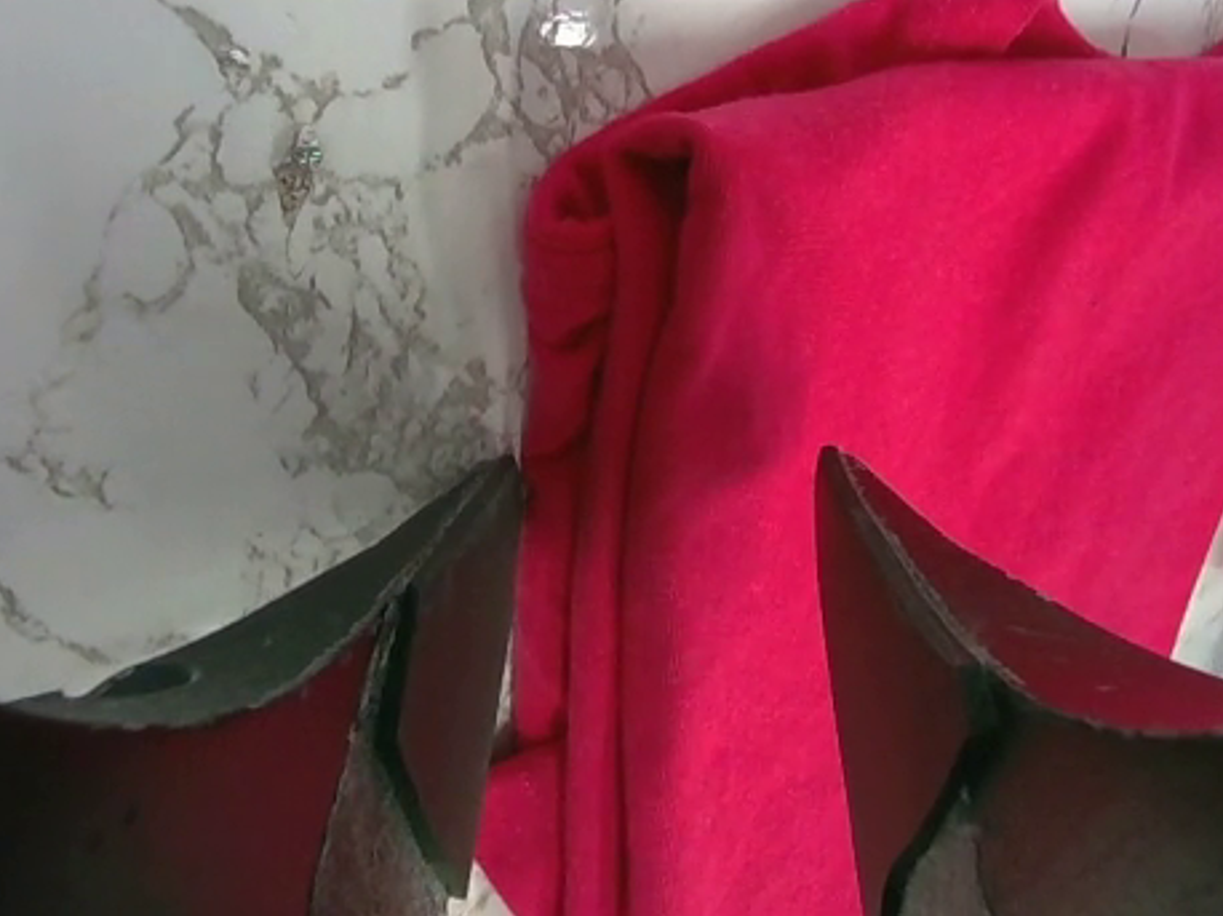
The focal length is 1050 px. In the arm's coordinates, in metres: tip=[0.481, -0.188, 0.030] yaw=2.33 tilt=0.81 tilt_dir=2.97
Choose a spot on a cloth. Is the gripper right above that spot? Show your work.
Cloth: at (933, 236)
Going straight down, the gripper lands at: (660, 479)
Gap right in the image: about 0.052 m
Gap up in the image: about 0.026 m
Image right, in the arm's axes = (cos(yaw), sin(yaw)) = (cos(2.33), sin(2.33)) = (-0.688, 0.725)
Image up, in the arm's axes = (-sin(yaw), cos(yaw)) = (-0.725, -0.688)
Move = gap right * image right + gap up * image up = 0.052 * (-0.688, 0.725) + 0.026 * (-0.725, -0.688) = (-0.055, 0.020) m
Goal = tip + move = (0.481, -0.188) + (-0.055, 0.020) = (0.426, -0.168) m
Distance to move = sqrt((-0.055)^2 + 0.020^2) = 0.059 m
Lined up (within 0.02 m)? 0.059 >= 0.02, so no
